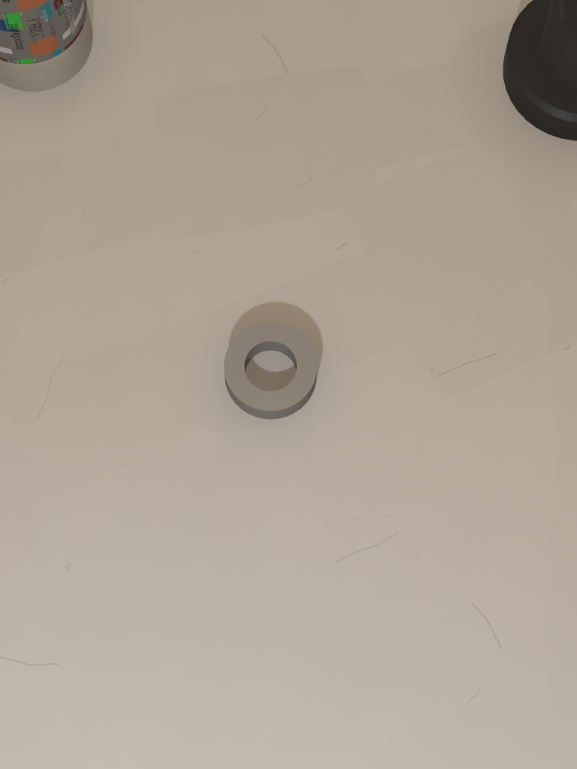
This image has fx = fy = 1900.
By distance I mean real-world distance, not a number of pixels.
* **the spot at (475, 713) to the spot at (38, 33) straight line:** 487 millimetres
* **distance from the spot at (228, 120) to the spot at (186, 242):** 88 millimetres
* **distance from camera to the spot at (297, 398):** 1151 millimetres
